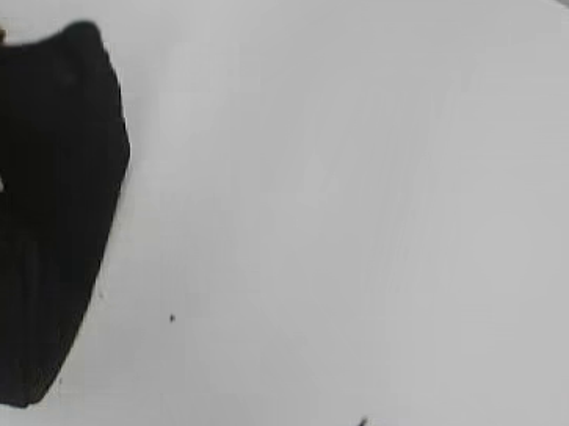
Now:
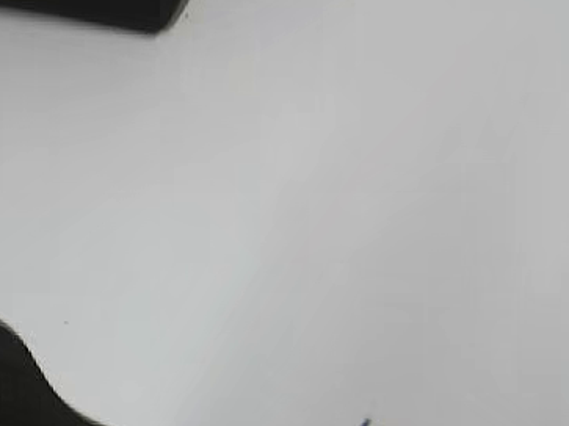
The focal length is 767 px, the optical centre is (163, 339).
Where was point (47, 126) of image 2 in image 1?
out of view
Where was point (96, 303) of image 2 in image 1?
out of view
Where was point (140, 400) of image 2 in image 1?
out of view
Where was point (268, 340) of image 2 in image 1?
out of view
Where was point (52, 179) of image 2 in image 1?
out of view
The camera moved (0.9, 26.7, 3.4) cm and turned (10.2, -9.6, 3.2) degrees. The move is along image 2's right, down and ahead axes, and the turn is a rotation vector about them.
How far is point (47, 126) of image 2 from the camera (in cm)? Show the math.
Match in image 1: out of view, so can't triangulate
Estimated depth ~ 36.4 cm
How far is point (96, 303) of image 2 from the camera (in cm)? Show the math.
Match in image 1: out of view, so can't triangulate
Estimated depth ~ 33.5 cm
